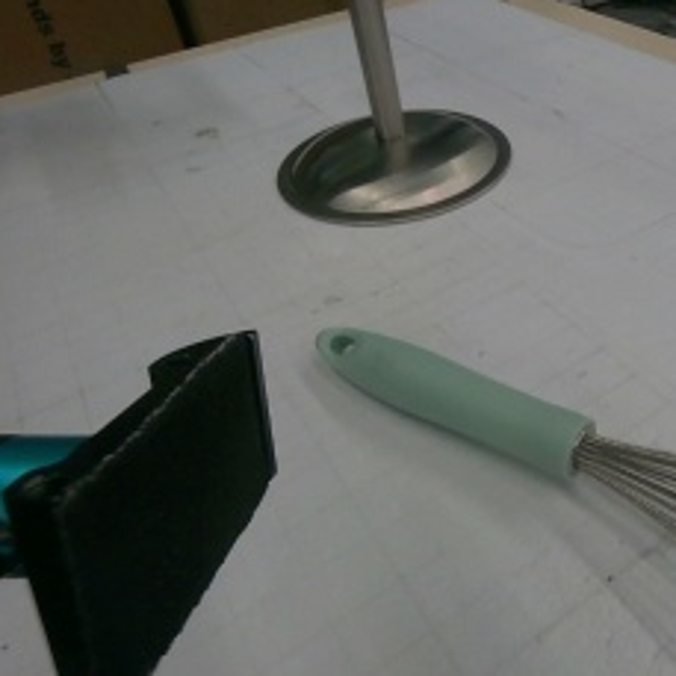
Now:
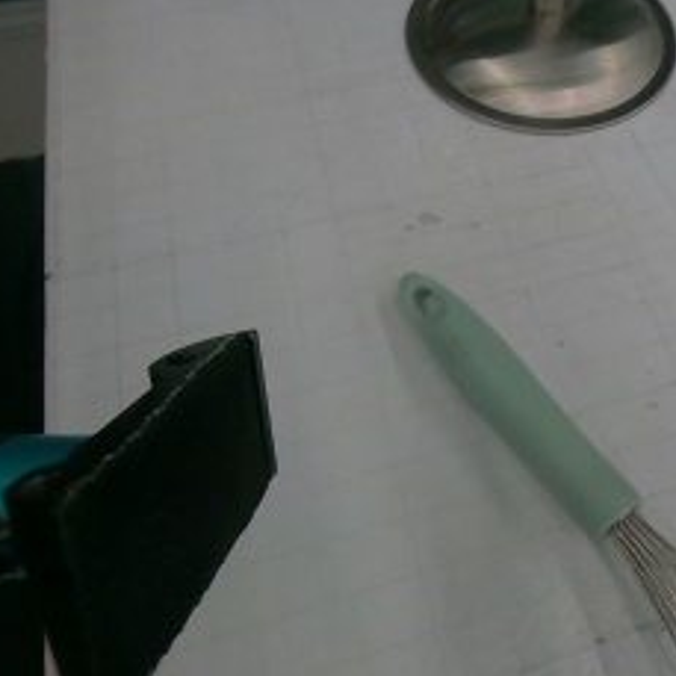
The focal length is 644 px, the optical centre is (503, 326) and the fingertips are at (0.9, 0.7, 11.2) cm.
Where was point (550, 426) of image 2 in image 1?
[488, 392]
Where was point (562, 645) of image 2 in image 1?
[572, 597]
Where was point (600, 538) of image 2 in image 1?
[570, 482]
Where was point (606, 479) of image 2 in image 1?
[552, 415]
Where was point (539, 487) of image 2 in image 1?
[499, 468]
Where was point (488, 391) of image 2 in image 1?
[422, 386]
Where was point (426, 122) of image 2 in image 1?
[312, 238]
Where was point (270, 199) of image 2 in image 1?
[176, 326]
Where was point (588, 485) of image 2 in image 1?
[539, 427]
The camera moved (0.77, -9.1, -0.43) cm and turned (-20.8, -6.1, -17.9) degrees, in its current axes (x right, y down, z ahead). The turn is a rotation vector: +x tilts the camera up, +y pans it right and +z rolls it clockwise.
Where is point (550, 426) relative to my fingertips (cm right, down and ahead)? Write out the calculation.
Match in image 1: (488, 392)
Lens distortion: small
Corrected for the turn = (488, 392) rotated by (20.8, 6.1, 17.9) degrees = (574, 161)
Shift in y = 161 - 426 = -265 px
Pixels from centre = 161 - 326 = -165 px
Depth = (focal length * move down - pixels from centre * move ahead) / shift = (644 * (-9.1) - (-165) * (-0.43)) / (-265) = (-5860.4 - 70.95) / (-265) = -5931.35 / (-265) = 22.4 cm
Right of the camera = (x - centre x) * depth / focal length = (550 - 503) * 22.4 / 644 = 1.6 cm
Down from the camera = (y - centre y) * depth / focal length = (426 - 326) * 22.4 / 644 = 3.5 cm
From the fingertips = (right, down, depth) - fingertips = (1.6, 3.5, 22.4) - (0.9, 0.7, 11.2) = (0.7, 2.8, 11.2) cm
Between the fingers? no
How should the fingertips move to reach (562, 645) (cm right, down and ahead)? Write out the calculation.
Match in image 1: (572, 597)
Lens distortion: small
Corrected for the turn = (572, 597) rotated by (20.8, 6.1, 17.9) degrees = (587, 371)
Shift in y = 371 - 645 = -274 px
Pixels from centre = 371 - 326 = 45 px
Depth = (focal length * move down - pixels from centre * move ahead) / shift = (644 * (-9.1) - 45 * (-0.43)) / (-274) = (-5860.4 - (-19.35)) / (-274) = -5841.05 / (-274) = 21.3 cm
Right of the camera = (x - centre x) * depth / focal length = (562 - 503) * 21.3 / 644 = 2.0 cm
Down from the camera = (y - centre y) * depth / focal length = (645 - 326) * 21.3 / 644 = 10.6 cm
From the fingertips = (right, down, depth) - fingertips = (2.0, 10.6, 21.3) - (0.9, 0.7, 11.2) = (1.1, 9.9, 10.1) cm
Between the fingers? no
